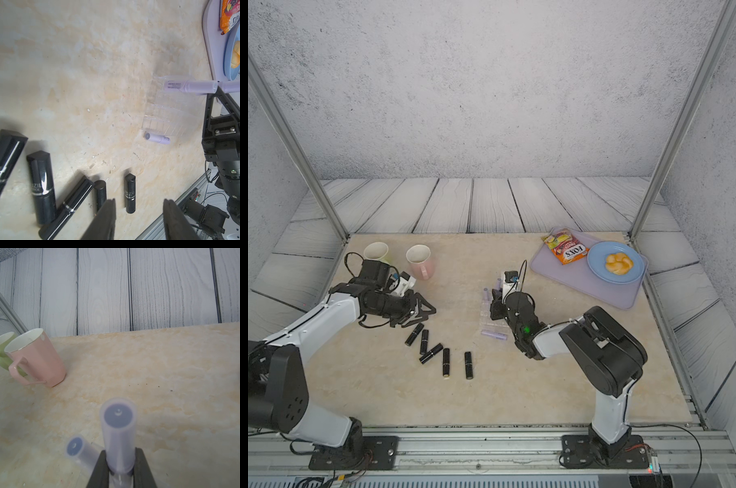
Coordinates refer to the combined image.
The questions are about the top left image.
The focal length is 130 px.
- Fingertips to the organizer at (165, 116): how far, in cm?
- Measured at the fingertips, my distance to the organizer at (165, 116) is 23.2 centimeters.
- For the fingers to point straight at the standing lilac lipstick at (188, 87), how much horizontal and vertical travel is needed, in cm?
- In the plane at right angles to the fingers, the tool must move to align with the standing lilac lipstick at (188, 87) by 7.9 centimeters right and 4.7 centimeters up.
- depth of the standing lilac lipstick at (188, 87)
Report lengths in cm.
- The z-distance from the camera to the standing lilac lipstick at (188, 87) is 20.1 centimeters.
